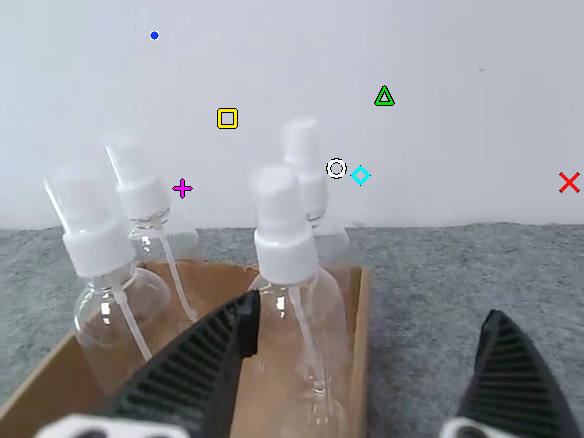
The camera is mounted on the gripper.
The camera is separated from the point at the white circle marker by 36.3 centimeters.
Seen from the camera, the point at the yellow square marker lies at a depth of 34.9 centimeters.
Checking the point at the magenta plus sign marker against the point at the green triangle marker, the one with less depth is the point at the green triangle marker.
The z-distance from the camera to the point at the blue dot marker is 31.7 centimeters.
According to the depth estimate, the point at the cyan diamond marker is 36.3 centimeters from the camera.
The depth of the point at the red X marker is 34.0 centimeters.
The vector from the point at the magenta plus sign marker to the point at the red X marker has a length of 33.8 centimeters.
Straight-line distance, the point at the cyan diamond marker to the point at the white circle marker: 2.3 centimeters.
